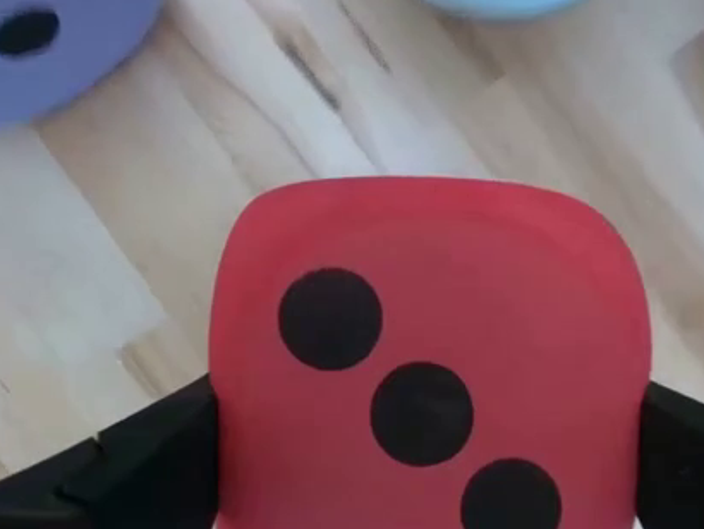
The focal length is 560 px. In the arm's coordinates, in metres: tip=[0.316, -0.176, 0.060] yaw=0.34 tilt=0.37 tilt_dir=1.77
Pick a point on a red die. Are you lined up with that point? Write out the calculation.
Red die: at (424, 409)
Spot straight below the gripper: (424, 393)
Offset right in the image: about -0.003 m
Offset up in the image: about 0.000 m
Image right, in the arm's axes = (cos(yaw), sin(yaw)) = (cos(0.34), sin(0.34)) = (0.943, 0.333)
Image up, in the arm's axes = (-sin(yaw), cos(yaw)) = (-0.333, 0.943)
Move = offset right * image right + offset up * image up = -0.003 * (0.943, 0.333) + 0.000 * (-0.333, 0.943) = (-0.003, -0.001) m
New position = tip + move = (0.316, -0.176) + (-0.003, -0.001) = (0.313, -0.177) m
Length of the move = sqrt((-0.003)^2 + (-0.001)^2) = 0.003 m
Lined up (within 0.02 m)? 0.003 < 0.02, so yes
